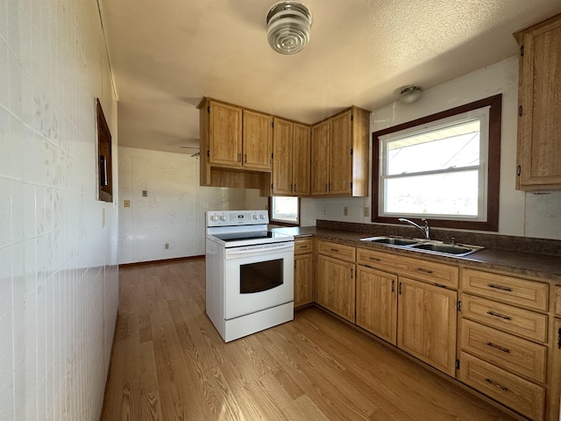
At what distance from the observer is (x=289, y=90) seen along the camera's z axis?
7.46 ft

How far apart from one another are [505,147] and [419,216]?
851 mm

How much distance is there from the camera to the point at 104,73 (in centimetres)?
162

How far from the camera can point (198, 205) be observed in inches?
200

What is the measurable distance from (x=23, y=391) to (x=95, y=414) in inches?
43.3

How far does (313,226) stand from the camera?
11.3 feet

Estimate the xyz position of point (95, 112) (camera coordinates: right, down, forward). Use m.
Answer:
(-1.02, -0.54, 1.24)

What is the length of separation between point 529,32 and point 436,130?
864mm

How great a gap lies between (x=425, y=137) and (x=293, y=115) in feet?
4.99

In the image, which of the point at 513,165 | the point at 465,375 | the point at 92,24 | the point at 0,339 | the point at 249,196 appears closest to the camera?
the point at 0,339

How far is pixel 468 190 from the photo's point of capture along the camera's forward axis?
2023mm

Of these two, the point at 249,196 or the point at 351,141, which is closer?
the point at 351,141

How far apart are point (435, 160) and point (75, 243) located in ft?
9.09

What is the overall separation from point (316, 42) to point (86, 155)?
5.16ft

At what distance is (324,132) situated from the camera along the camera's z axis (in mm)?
3027

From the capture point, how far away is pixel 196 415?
53.5 inches

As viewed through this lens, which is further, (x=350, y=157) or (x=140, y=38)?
(x=350, y=157)

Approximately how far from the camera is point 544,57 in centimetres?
139

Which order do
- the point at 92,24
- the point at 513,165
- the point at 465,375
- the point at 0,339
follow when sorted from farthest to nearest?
the point at 513,165, the point at 465,375, the point at 92,24, the point at 0,339

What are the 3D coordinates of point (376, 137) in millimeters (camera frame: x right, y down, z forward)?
(1162, -886, 2729)

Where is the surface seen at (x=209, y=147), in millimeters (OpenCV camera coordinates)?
(-753, -660, 2375)

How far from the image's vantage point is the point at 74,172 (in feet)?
2.66

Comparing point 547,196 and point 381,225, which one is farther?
point 381,225
